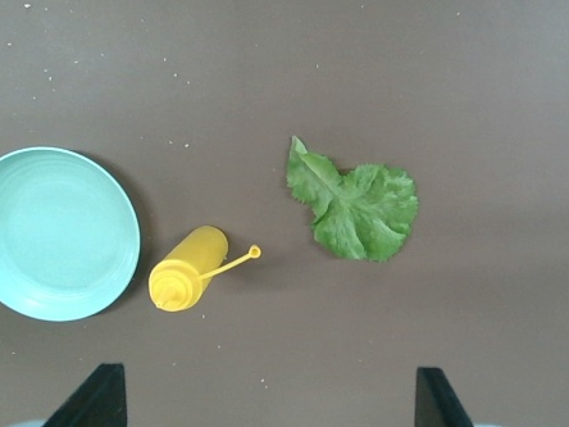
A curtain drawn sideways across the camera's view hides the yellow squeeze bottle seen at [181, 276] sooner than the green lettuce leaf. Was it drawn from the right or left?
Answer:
left
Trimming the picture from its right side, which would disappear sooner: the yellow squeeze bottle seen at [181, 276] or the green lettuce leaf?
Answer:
the green lettuce leaf
